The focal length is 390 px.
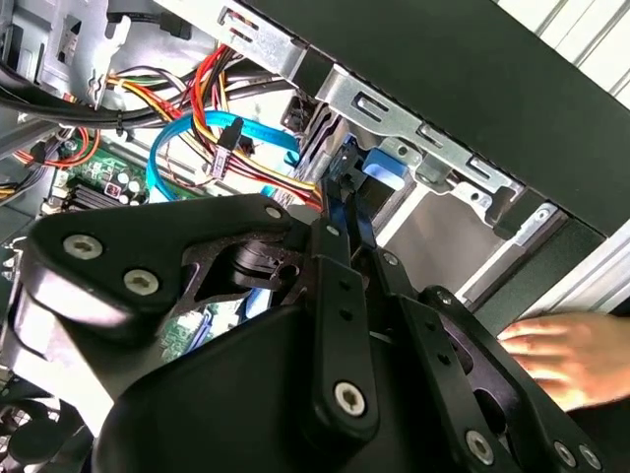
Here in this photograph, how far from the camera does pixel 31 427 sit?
324mm

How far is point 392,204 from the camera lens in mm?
163

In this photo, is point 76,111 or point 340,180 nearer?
point 340,180

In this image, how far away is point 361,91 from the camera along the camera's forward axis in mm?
124

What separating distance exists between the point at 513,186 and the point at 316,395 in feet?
0.384

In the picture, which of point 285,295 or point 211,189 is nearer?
point 285,295

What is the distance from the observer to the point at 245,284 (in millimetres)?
109

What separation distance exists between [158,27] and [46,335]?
0.839 ft

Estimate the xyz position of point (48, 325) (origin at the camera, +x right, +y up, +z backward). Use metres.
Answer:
(-0.047, -0.016, -0.068)

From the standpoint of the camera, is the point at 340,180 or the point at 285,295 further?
the point at 340,180

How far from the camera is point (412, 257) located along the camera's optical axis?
0.264 m

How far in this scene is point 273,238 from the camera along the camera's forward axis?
0.358 feet

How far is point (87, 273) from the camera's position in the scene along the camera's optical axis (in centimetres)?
6.6

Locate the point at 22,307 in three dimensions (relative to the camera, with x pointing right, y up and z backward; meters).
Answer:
(-0.053, -0.013, -0.070)

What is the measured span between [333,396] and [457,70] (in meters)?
0.102

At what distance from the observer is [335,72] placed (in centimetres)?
12.2

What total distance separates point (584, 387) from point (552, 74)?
1.244 ft

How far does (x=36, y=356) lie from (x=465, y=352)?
101 mm

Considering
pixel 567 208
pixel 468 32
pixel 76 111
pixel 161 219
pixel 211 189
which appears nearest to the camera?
pixel 161 219

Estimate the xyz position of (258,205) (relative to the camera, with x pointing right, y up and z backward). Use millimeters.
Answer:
(-16, 8, -112)

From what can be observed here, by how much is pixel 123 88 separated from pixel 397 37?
177 mm

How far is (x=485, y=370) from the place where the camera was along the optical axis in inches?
3.99

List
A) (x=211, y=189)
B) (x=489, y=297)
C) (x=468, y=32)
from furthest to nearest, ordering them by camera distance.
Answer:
(x=211, y=189) → (x=489, y=297) → (x=468, y=32)
